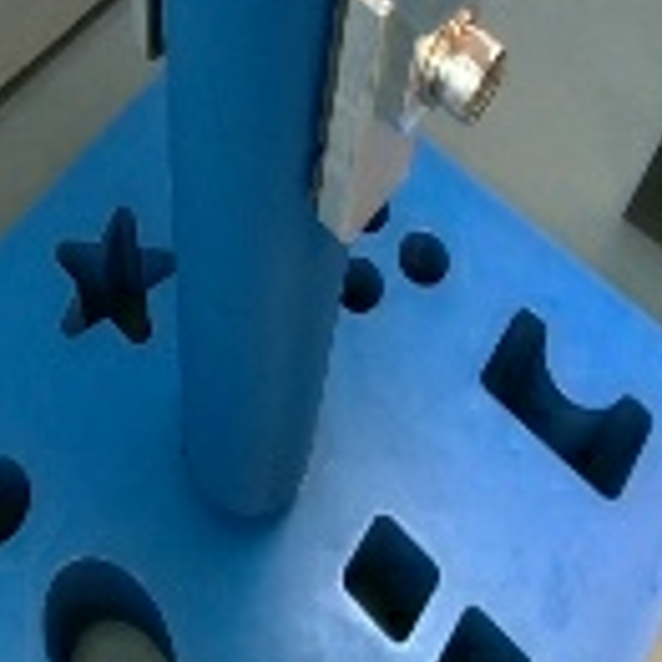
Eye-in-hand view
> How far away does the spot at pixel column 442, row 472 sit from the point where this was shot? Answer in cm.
26.1 centimetres or so.
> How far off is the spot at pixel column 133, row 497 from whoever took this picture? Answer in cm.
Somewhere near 24.5 centimetres.
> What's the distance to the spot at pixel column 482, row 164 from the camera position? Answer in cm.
Looks like 38.1 centimetres.
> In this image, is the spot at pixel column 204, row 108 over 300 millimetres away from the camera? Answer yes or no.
no
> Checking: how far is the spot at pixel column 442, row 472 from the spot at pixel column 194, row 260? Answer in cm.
~12.4 centimetres
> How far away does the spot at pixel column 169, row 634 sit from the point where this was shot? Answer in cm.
Estimated at 23.4 centimetres.
